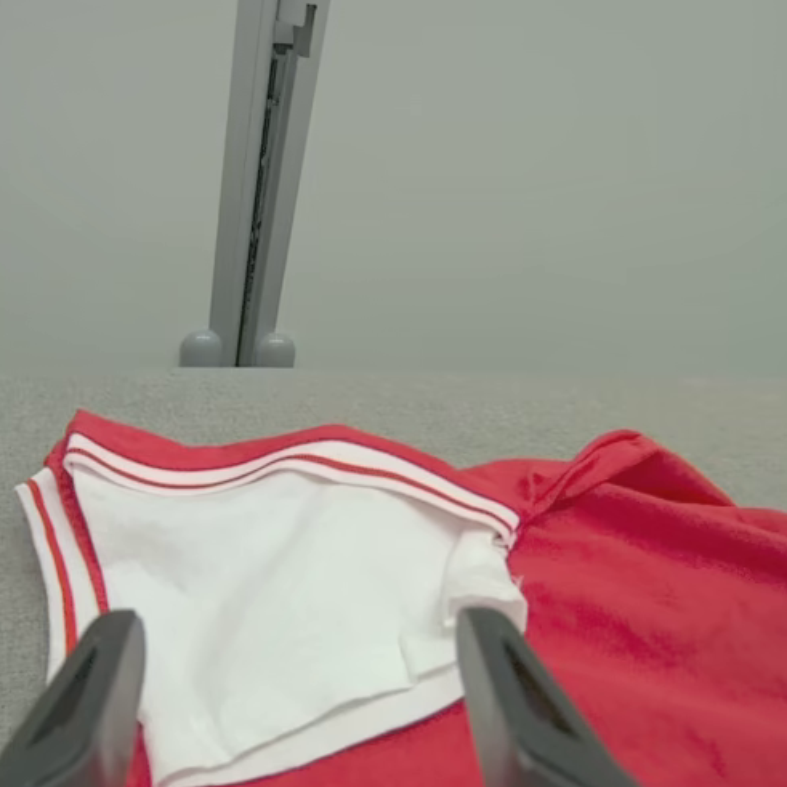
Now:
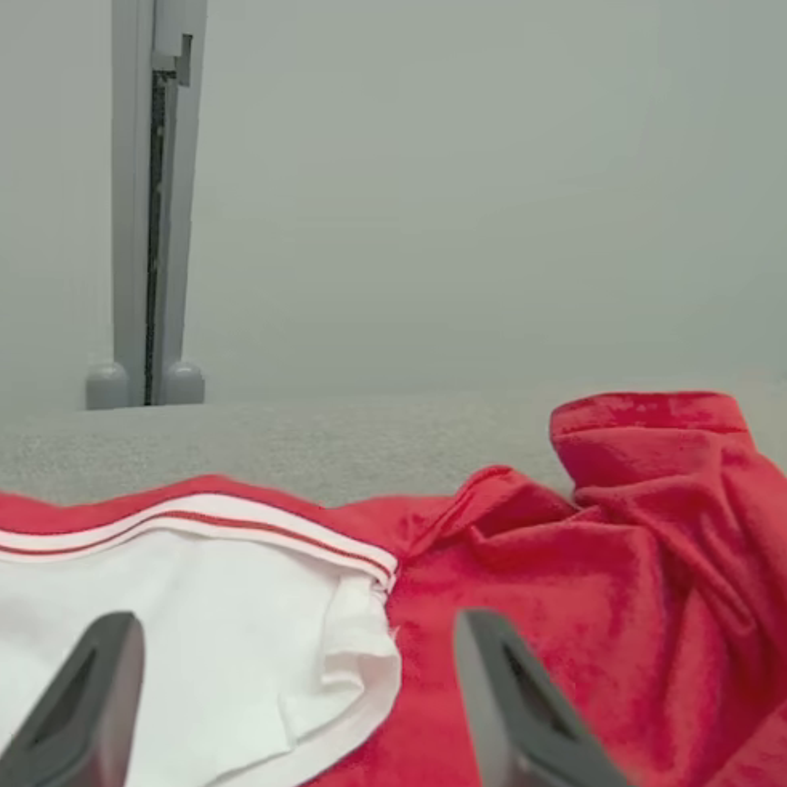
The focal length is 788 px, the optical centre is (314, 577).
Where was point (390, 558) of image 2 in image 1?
[512, 515]
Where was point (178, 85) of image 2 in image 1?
[297, 56]
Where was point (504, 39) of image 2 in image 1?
[625, 26]
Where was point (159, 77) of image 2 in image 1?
[278, 50]
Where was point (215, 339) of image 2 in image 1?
[307, 311]
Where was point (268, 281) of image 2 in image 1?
[367, 258]
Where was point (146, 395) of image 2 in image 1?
[237, 361]
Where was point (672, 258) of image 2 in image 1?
[776, 262]
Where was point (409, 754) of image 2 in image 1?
hidden
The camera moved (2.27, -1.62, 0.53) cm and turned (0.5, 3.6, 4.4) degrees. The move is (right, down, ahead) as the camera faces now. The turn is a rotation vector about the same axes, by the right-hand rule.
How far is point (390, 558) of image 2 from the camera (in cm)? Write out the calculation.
Same point in image 1: (512, 515)
Lens distortion: small
Without the rotation = (512, 515) rotated by (-0.5, -3.6, -4.4) degrees = (455, 510)
Shift in x = 455 - 390 = 65 px
Pixels from centre = 455 - 314 = 141 px
Depth = (focal length * move right - pixels from centre * move ahead) / shift = (788 * 2.27 - 141 * 0.53) / 65 = (1788.76 - 74.73) / 65 = 1714.03 / 65 = 26.4 cm
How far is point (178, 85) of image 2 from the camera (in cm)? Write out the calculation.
Same point in image 1: (297, 56)
Lens distortion: too large to triangulate
Depth by eye: about 59.6 cm
